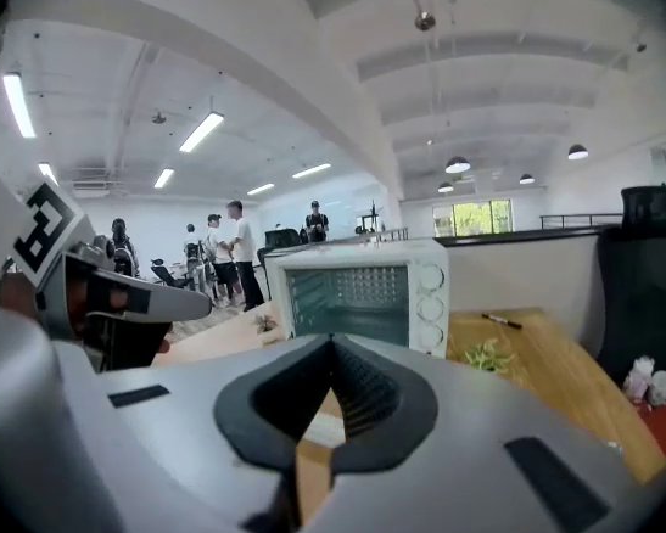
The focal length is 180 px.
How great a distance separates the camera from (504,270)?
48.8 cm

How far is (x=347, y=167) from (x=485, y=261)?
5276mm

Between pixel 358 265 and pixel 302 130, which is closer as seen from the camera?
pixel 358 265

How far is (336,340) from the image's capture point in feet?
0.33

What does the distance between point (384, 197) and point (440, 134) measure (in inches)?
87.85

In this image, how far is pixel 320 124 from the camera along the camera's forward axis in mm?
1487

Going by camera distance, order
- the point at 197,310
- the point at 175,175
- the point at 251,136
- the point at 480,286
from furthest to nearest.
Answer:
the point at 175,175 > the point at 251,136 > the point at 480,286 > the point at 197,310

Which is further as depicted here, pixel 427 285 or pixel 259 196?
pixel 259 196

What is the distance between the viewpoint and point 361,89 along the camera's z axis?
226.1 cm

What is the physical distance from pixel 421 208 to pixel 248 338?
19.423ft

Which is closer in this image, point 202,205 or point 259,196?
point 202,205

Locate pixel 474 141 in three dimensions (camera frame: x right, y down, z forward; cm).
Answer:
(381.6, -323.6, 350.3)

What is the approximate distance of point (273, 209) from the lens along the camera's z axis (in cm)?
610.3

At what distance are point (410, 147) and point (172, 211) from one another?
7.15 meters

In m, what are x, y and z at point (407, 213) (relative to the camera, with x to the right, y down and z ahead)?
(2.371, -1.655, 5.430)

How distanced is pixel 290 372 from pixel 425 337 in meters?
0.36

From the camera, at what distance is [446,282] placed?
323 millimetres

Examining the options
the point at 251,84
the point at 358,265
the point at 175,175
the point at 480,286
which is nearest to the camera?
the point at 358,265

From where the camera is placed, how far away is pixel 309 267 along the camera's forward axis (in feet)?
1.46

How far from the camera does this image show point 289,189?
5.83m

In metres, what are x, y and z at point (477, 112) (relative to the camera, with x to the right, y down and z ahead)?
(3.164, -3.223, 2.504)

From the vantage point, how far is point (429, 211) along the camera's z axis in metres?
5.13

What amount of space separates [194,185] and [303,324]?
6.45m
